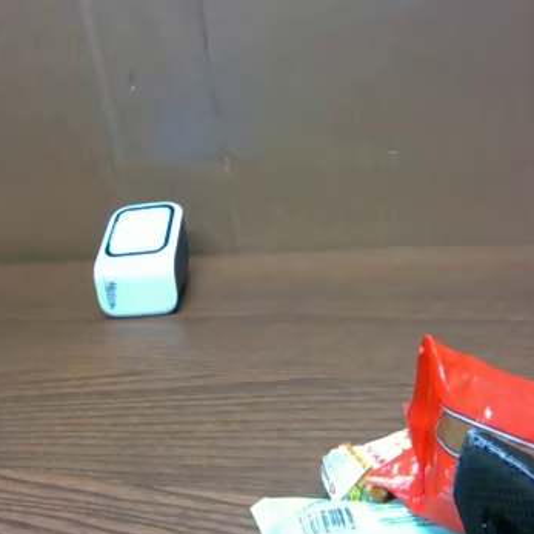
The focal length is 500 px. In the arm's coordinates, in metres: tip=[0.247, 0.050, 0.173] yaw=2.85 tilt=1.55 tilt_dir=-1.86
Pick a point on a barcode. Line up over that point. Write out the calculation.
Barcode: pixel (323, 522)
Where the gripper would land: below the picture
Offset right in the picture ~ 0.030 m
Offset up in the picture ~ 0.077 m
Picture right, in the arm's axes = (cos(yaw), sin(yaw)) = (cos(2.85), sin(2.85)) = (-0.958, 0.287)
Picture up, in the arm's axes = (-sin(yaw), cos(yaw)) = (-0.287, -0.958)
Move = offset right * picture right + offset up * picture up = 0.030 * (-0.958, 0.287) + 0.077 * (-0.287, -0.958) = (-0.051, -0.065) m
New position = tip + move = (0.247, 0.050) + (-0.051, -0.065) = (0.196, -0.015) m
Distance to move = sqrt((-0.051)**2 + (-0.065)**2) = 0.083 m
Lined up to begin with (within 0.02 m)? 0.083 >= 0.02, so no
